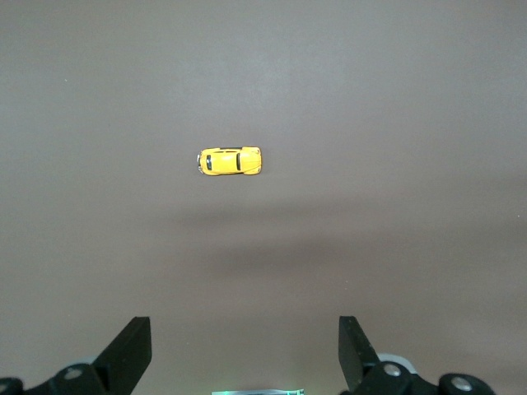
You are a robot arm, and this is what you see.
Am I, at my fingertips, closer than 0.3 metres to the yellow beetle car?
No.
